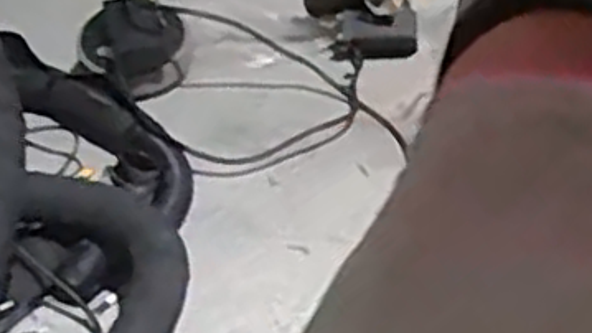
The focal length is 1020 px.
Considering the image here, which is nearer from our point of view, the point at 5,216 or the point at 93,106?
the point at 5,216

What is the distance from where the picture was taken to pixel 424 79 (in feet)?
4.397

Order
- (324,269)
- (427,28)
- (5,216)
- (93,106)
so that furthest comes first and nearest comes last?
(427,28), (93,106), (324,269), (5,216)

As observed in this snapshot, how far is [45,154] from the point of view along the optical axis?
4.137 feet

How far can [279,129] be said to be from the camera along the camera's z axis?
48.17 inches

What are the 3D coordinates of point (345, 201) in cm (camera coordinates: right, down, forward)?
(5.6, 4.0, 114.7)

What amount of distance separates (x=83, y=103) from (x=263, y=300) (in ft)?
1.257

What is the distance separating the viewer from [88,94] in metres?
1.269

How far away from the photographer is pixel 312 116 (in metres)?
1.248

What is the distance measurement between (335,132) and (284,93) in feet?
0.448

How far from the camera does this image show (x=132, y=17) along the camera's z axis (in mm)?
1288

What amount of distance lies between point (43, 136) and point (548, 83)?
1.118m

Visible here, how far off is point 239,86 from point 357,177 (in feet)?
0.848

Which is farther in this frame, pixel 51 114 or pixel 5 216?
pixel 51 114

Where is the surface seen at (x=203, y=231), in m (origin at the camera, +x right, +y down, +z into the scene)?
(-0.099, 0.070, 1.129)

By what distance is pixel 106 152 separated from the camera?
1.285m

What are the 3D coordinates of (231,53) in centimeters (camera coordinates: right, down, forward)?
(-8.6, -15.4, 139.7)

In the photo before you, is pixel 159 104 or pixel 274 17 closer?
pixel 159 104

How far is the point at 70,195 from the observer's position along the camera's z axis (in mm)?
1009

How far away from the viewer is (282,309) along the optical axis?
1035 mm

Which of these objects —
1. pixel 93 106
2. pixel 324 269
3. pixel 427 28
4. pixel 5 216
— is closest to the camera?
pixel 5 216

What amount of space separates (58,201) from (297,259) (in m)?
0.249

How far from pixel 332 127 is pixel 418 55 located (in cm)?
20.4
